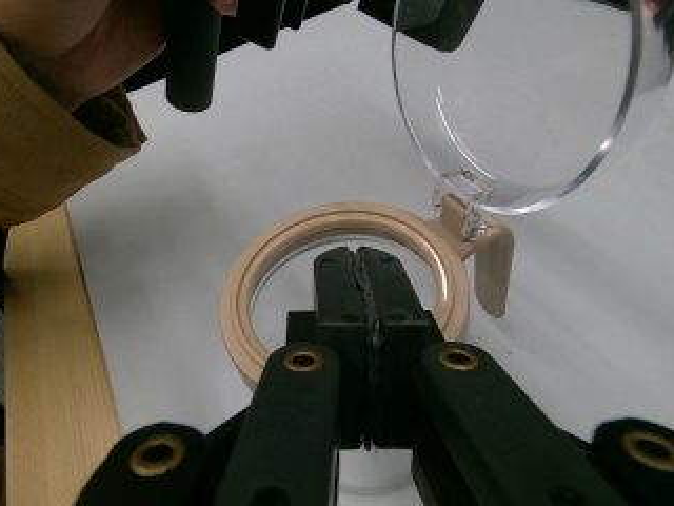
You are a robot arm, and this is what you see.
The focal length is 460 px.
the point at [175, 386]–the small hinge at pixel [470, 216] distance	16.9 centimeters
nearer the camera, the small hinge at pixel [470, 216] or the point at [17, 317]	the small hinge at pixel [470, 216]
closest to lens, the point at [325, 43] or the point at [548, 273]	the point at [548, 273]
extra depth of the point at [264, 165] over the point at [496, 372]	27.5 centimeters
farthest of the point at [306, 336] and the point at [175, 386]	the point at [175, 386]
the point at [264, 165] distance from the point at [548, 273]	20.6 centimeters
